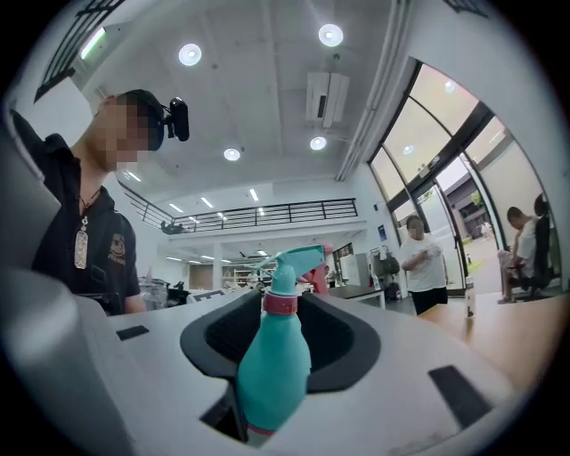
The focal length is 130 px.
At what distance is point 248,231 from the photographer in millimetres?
4312

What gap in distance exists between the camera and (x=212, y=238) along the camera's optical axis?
4425 millimetres

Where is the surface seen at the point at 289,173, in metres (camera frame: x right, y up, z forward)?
(0.239, 1.938, 4.692)

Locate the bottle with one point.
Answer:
(272, 365)

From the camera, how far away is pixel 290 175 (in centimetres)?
469.1

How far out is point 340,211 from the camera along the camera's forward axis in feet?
14.34

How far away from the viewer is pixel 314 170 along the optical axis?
475.2cm

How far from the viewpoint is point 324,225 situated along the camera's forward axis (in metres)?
4.13

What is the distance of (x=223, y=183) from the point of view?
4.54 m

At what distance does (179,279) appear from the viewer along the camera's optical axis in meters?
5.18

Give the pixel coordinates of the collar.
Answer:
(278, 303)
